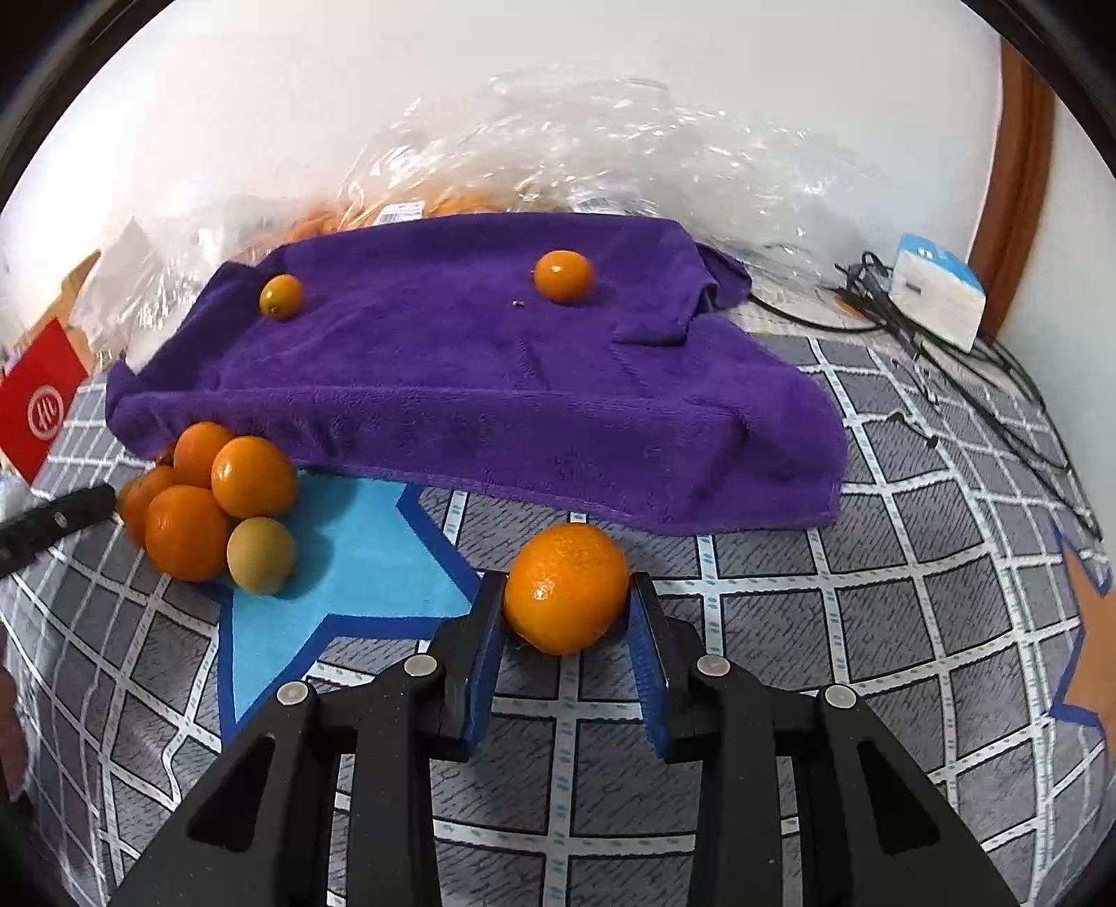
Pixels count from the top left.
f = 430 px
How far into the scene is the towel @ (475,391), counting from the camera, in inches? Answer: 5.1 in
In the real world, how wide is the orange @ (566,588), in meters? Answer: 0.030 m
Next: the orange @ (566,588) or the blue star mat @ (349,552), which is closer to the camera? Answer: the orange
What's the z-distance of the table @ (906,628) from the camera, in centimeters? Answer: 10.5 cm
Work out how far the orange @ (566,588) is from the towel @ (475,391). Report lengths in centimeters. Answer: 6.7 cm
